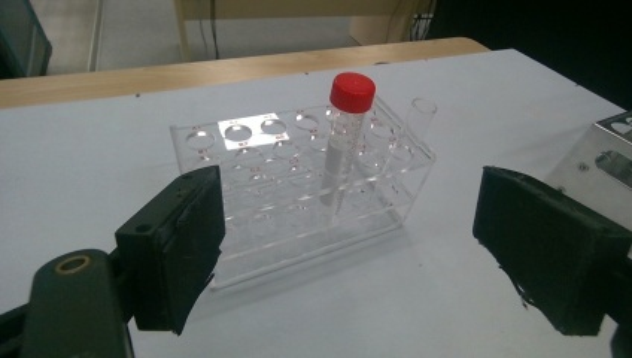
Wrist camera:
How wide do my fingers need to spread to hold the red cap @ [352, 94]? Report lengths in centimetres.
About 2.0 centimetres
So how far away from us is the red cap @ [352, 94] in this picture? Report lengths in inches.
About 5.9 inches
